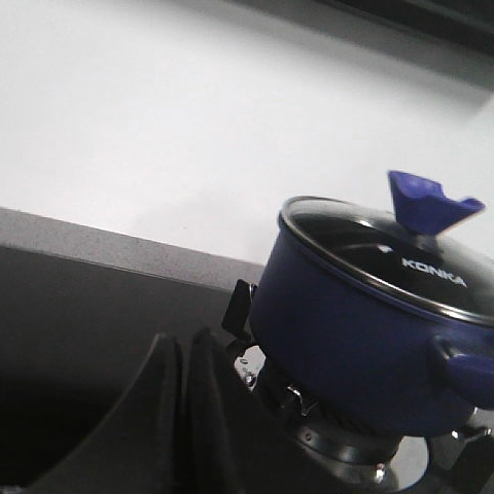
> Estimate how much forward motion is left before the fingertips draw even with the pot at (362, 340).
14.5 cm.
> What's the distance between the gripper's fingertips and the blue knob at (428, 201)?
My estimate: 24.8 cm.
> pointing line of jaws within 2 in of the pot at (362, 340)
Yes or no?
No.
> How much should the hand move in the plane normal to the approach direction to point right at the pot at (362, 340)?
To line the gripper up with the pot at (362, 340) in its own frame, it should move 10.0 cm to the right and 8.7 cm down.
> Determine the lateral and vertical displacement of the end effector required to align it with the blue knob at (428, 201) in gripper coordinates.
Move the gripper 14.9 cm to the right and 2.2 cm down.
